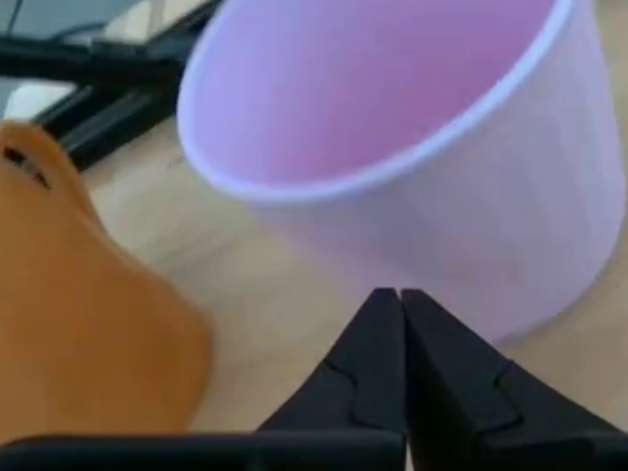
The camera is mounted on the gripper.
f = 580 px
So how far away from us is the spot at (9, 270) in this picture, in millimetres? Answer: It's roughly 143 millimetres from the lens.
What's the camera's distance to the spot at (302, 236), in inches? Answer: Looks like 4.5 inches.
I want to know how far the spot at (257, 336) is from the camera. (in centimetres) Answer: Close to 20.7 centimetres.
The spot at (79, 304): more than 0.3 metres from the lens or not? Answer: No.
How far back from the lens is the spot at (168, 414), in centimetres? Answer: Roughly 19.1 centimetres from the viewpoint.
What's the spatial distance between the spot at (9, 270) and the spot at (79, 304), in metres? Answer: Best guess: 0.023 metres.
